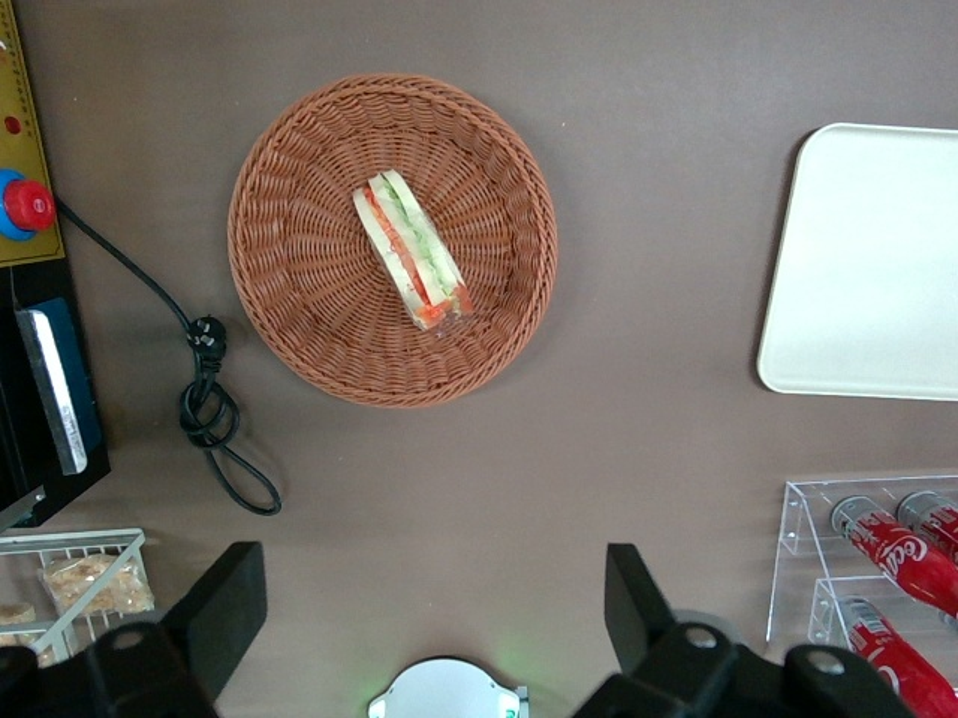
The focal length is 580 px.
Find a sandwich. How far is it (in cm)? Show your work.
Pixel: (416, 261)
Edges: (383, 265), (438, 236)
Size in pixels = √((438 − 383)² + (265 − 236)²) = 62 px
True size ≈ 5.2 cm
Depth = focal length × true size ÷ size in pixels = 580 × 5.2 ÷ 62 = 48.6 cm
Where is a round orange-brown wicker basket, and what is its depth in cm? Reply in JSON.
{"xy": [321, 299], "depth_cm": 57.0}
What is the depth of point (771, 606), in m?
0.70
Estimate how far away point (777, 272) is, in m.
0.58
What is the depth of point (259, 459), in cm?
63.2
